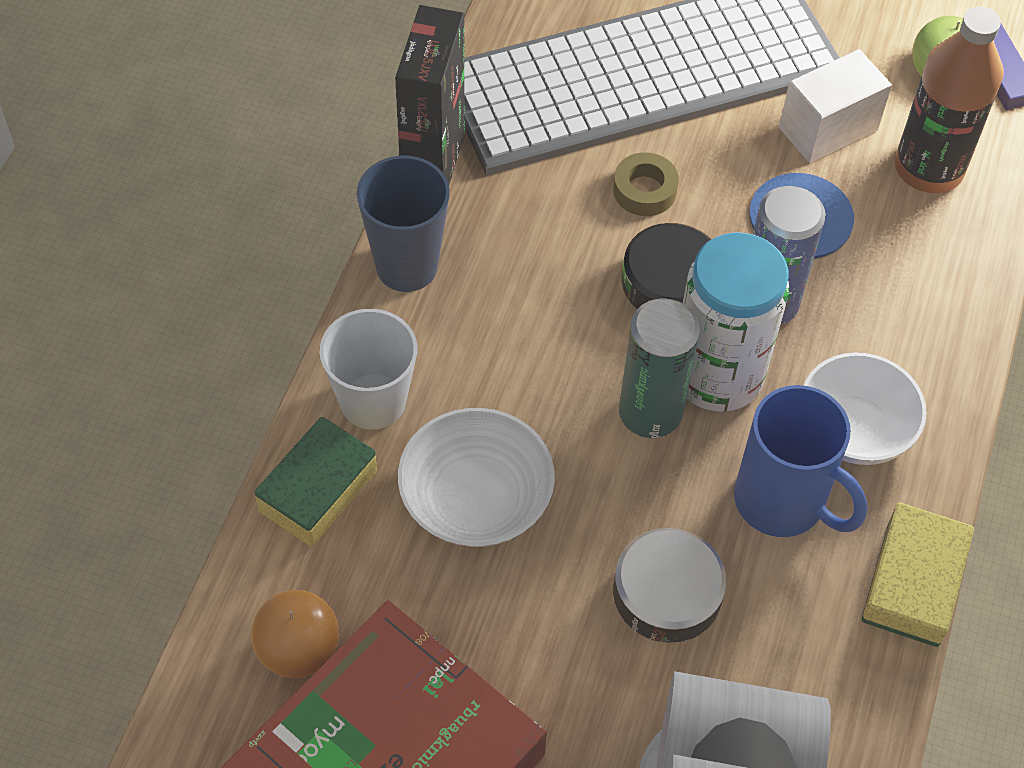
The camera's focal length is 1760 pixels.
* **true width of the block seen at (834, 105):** 0.1 m.
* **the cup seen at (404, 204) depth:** 1.5 m.
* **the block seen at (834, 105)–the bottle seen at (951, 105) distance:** 0.1 m.
